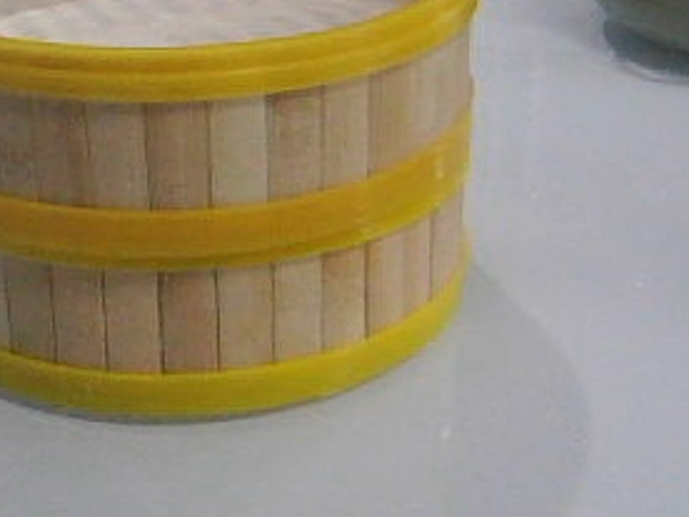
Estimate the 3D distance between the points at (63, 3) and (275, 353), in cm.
20.6
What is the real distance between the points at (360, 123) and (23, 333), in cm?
13.0
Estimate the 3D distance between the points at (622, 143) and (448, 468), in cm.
29.4
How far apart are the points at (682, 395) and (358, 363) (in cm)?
11.2
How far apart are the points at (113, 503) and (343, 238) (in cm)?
10.8
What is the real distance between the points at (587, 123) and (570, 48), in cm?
13.3
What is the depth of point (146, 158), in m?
0.362
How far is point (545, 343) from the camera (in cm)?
45.0
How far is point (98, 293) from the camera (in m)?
0.386
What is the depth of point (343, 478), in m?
0.381
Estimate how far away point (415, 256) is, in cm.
42.2
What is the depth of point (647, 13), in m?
0.708
